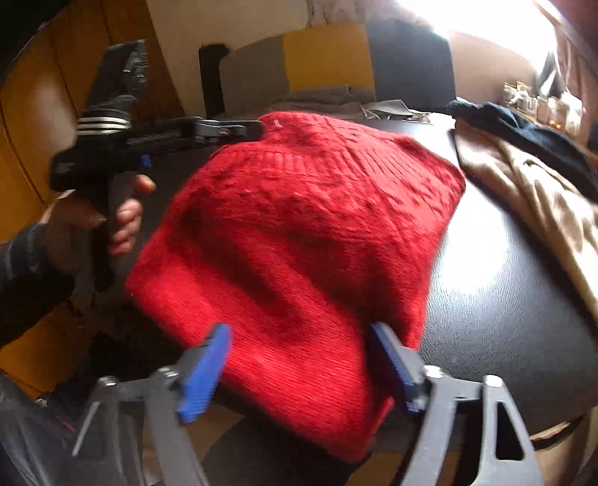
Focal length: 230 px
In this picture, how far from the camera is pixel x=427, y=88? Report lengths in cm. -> ~62.5 cm
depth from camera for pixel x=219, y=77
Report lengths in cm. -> ~87.5 cm
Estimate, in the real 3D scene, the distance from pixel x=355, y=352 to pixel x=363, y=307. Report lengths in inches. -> ~1.0 in
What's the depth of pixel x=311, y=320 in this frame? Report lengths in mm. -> ~114 mm
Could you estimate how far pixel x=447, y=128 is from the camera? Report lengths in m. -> ~0.324 m
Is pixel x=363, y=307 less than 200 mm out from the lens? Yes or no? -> Yes
